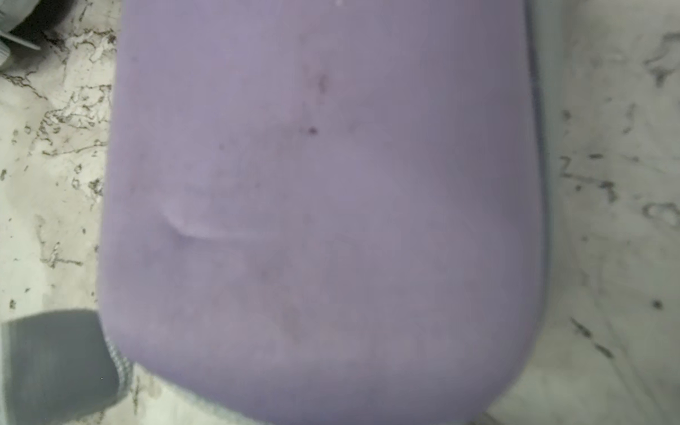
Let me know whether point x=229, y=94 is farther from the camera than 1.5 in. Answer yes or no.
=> Yes.
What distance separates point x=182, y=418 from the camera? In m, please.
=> ~0.110 m.
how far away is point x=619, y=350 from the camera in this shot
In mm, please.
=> ~90 mm.
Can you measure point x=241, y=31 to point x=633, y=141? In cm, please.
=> ~8.8 cm.
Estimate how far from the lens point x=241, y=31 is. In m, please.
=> ~0.071 m.
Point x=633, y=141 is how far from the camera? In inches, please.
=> ~3.7 in.
